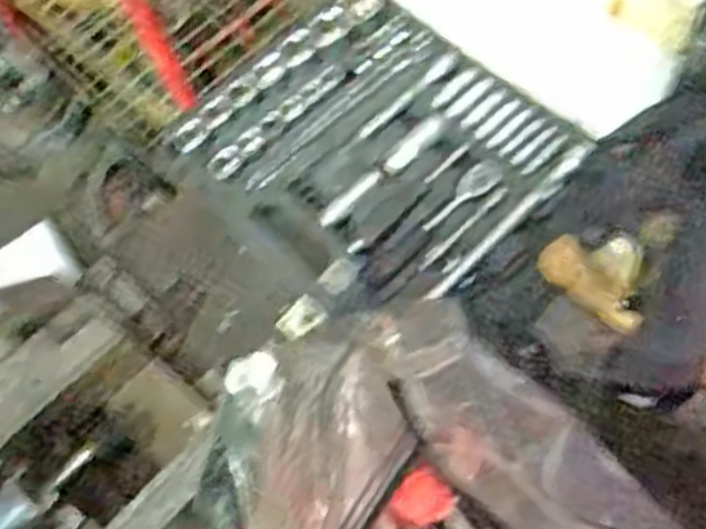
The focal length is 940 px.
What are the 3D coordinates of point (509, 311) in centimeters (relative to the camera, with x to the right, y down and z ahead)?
(13.6, 3.9, 81.3)

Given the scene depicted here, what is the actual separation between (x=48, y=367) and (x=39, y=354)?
17 millimetres

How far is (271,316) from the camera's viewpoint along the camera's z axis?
0.872m

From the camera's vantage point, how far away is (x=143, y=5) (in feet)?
2.962

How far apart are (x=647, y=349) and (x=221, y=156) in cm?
42.9

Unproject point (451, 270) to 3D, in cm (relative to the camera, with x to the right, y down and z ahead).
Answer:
(8.6, 0.4, 81.8)

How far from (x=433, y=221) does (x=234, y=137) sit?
21.3 cm

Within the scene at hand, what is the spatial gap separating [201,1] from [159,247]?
24.7 cm

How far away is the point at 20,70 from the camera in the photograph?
157.4cm

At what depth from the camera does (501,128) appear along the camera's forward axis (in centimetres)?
87.0

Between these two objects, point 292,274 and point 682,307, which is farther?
point 292,274

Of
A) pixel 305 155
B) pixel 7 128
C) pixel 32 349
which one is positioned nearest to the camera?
pixel 32 349

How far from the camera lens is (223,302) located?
879 millimetres

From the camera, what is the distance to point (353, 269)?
840mm

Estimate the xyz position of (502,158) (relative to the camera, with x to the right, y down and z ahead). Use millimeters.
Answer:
(139, -99, 859)

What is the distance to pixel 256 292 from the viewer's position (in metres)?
0.877

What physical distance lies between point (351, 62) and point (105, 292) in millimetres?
319

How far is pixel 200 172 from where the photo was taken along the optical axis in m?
0.892

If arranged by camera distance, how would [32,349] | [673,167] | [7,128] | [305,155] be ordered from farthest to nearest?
[7,128]
[305,155]
[32,349]
[673,167]

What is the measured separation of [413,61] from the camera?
0.921 m

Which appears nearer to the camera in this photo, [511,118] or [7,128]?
[511,118]

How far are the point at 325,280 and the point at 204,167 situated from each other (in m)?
0.160
